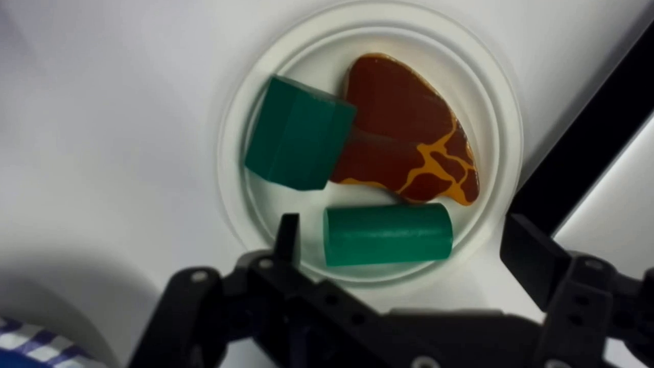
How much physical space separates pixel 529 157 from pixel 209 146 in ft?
0.57

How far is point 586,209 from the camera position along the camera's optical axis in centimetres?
18.4

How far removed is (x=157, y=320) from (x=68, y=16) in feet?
0.47

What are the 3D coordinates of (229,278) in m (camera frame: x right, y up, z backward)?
(-0.031, -0.029, -0.116)

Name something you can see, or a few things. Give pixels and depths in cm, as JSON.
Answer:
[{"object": "bowl", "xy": [36, 338], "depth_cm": 16.2}, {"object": "round block", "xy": [388, 234], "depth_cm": 18.8}, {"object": "plate", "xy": [231, 138], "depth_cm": 17.9}, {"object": "laptop", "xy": [602, 133], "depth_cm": 18.9}, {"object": "steak", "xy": [404, 122], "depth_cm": 18.7}, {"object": "faceted block", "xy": [301, 135], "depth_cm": 15.8}]

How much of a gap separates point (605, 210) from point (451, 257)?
77 mm

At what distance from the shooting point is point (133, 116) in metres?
0.17

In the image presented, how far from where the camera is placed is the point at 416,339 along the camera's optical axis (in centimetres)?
7.9

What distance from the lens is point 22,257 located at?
0.19m

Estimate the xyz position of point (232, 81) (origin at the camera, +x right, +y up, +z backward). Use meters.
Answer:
(-0.046, 0.049, -0.176)

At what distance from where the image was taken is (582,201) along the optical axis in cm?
17.8

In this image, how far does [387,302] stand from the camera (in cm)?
22.3

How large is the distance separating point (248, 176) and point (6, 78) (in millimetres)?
111

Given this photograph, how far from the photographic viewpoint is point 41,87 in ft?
0.55

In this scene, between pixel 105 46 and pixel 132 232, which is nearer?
pixel 105 46

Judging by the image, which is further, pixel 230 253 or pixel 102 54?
pixel 230 253

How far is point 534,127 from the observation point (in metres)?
0.21

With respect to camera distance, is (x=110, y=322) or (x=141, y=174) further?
(x=110, y=322)
